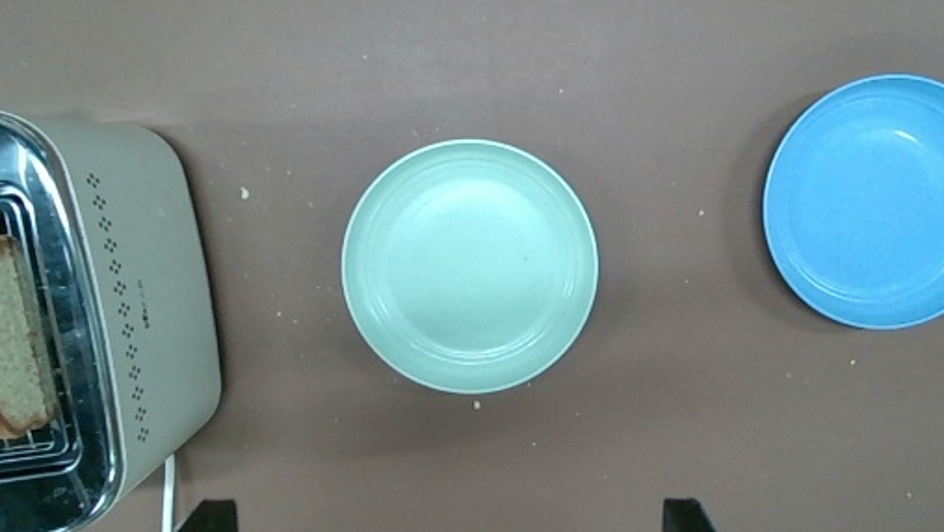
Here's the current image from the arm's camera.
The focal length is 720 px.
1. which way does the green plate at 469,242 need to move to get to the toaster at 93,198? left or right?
left
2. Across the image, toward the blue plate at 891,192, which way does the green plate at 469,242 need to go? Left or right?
right
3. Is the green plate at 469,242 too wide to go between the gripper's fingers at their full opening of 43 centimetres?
no
